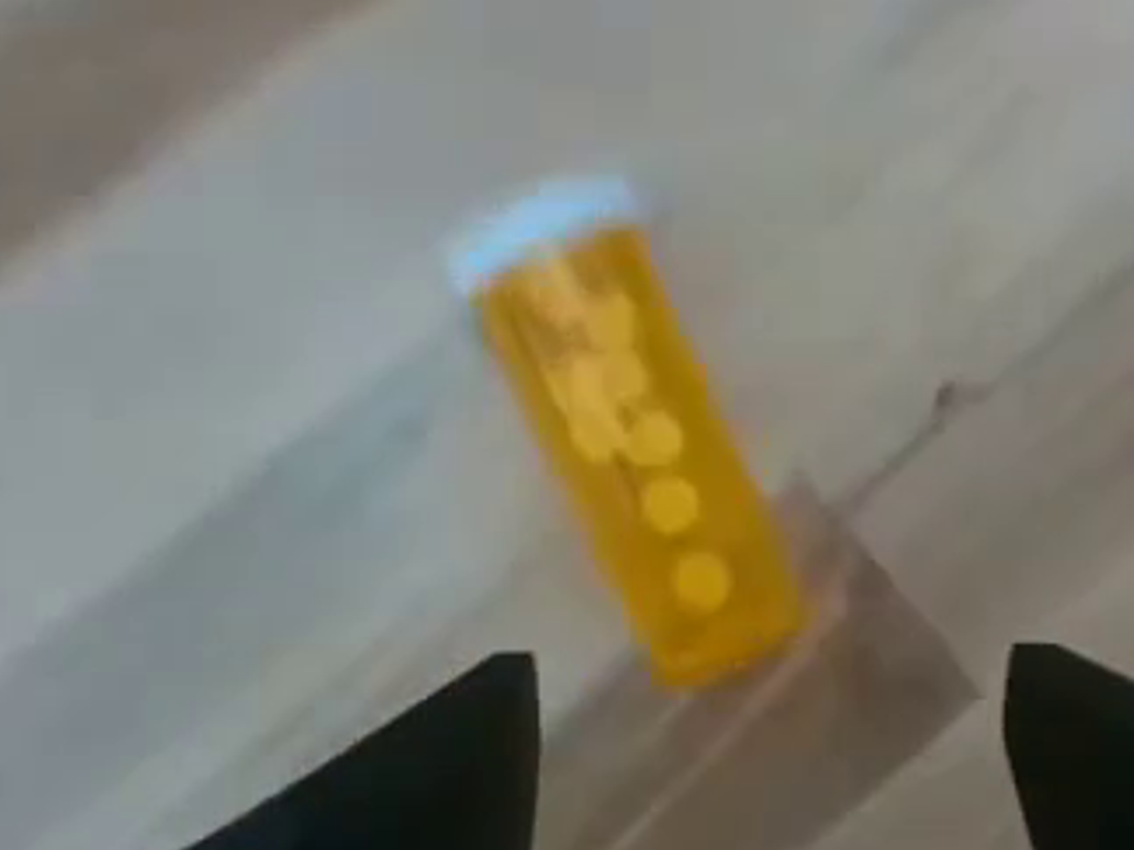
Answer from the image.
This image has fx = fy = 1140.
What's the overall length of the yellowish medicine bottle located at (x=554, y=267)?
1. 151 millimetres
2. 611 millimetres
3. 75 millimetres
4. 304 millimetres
3
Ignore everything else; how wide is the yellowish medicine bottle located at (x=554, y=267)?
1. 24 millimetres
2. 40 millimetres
1
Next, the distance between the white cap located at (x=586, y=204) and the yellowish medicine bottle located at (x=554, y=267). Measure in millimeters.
12 millimetres
